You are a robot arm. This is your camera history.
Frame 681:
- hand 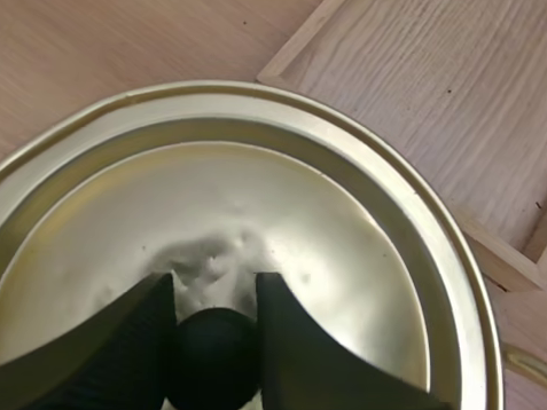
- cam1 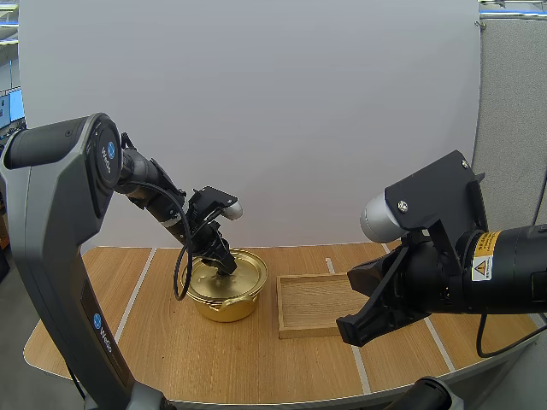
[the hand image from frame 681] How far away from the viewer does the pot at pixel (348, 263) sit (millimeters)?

Somewhere near 143 millimetres.

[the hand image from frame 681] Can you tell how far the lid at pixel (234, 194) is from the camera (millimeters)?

142 millimetres, roughly.

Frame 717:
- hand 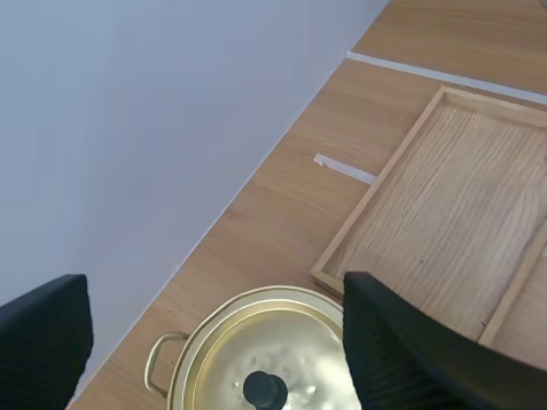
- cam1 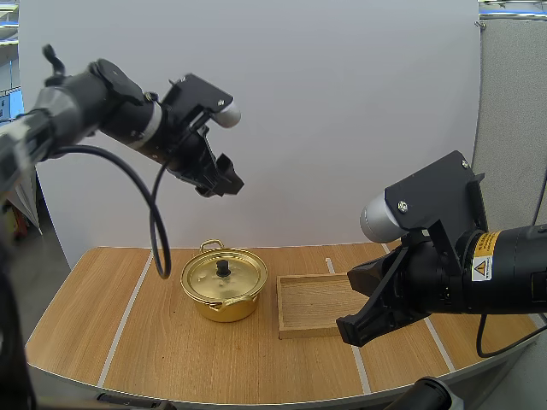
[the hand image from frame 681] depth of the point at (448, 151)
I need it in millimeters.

It's about 226 millimetres away.

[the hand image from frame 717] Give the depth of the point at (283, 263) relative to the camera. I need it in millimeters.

Maybe 472 millimetres.

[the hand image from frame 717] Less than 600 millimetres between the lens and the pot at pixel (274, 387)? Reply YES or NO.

YES

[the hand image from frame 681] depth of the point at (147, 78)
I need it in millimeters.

221 millimetres from the camera.

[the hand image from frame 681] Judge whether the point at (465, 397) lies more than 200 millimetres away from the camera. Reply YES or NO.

NO

